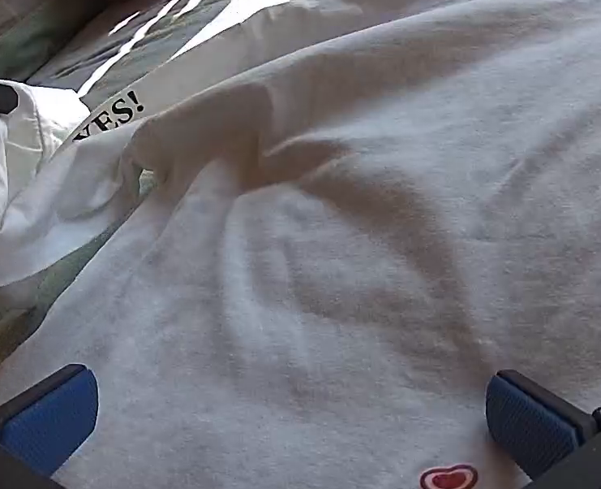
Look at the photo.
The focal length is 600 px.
Does the camera see pixel (233, 292) at a greater distance than pixel (590, 131)? Yes or no?
Yes.
Guess how far pixel (232, 352) is from the lens. I need it in centimeters. No need to be exact.
21
Work out how far pixel (233, 292) is from pixel (533, 273). I need it in centimeters. No need to be exact.
11
Tell me which of pixel (189, 244) and pixel (444, 283) sits nearer to the lens.
pixel (444, 283)
If you measured straight from pixel (232, 352) to pixel (590, 131) with a ruler, what would you get, in centimeters? No need to be exact.
14
